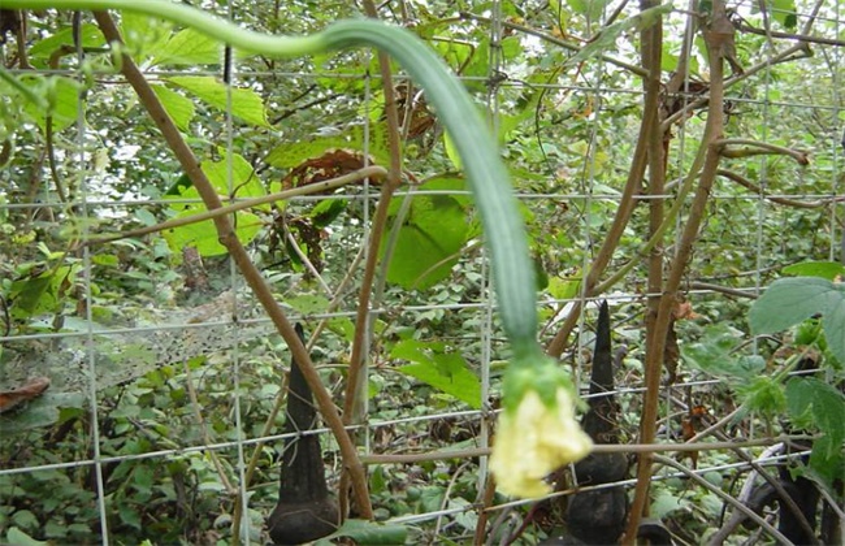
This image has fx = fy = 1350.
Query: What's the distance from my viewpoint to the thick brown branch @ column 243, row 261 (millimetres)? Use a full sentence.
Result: Measured from the camera, the thick brown branch @ column 243, row 261 is 1009 millimetres away.
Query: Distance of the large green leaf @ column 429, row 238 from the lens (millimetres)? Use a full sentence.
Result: Measured from the camera, the large green leaf @ column 429, row 238 is 1189 millimetres away.
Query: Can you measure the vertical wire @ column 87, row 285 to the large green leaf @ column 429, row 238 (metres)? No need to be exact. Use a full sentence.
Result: The straight-line distance between the vertical wire @ column 87, row 285 and the large green leaf @ column 429, row 238 is 0.31 metres.
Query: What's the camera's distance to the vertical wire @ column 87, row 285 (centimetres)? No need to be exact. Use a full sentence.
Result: The depth of the vertical wire @ column 87, row 285 is 102 centimetres.
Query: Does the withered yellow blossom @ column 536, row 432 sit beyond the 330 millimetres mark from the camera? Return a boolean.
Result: true
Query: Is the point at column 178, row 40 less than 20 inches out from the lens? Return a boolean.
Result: false
